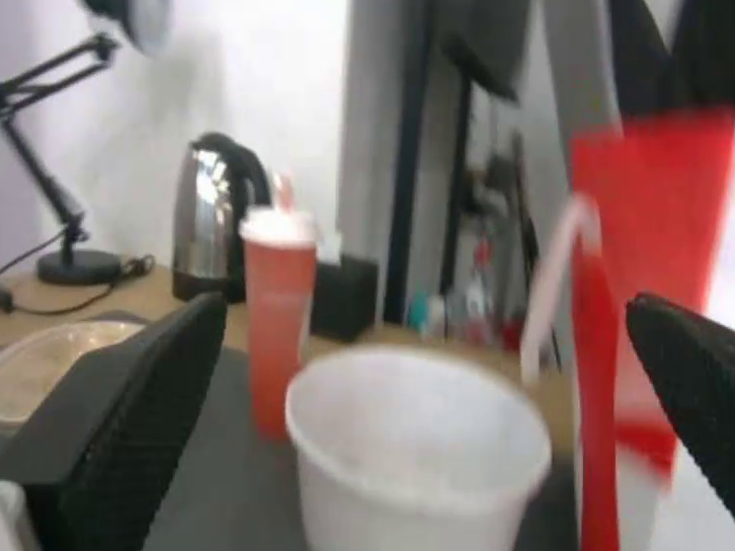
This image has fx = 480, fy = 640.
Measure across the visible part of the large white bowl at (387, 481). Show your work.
Actual size ≈ 18.6 cm
Edges: (299, 481), (540, 481)
Size in pixels = 540 − 299 = 241 px
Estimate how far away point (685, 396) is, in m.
0.099
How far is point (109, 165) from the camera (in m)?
1.118
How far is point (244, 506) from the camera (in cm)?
44.8
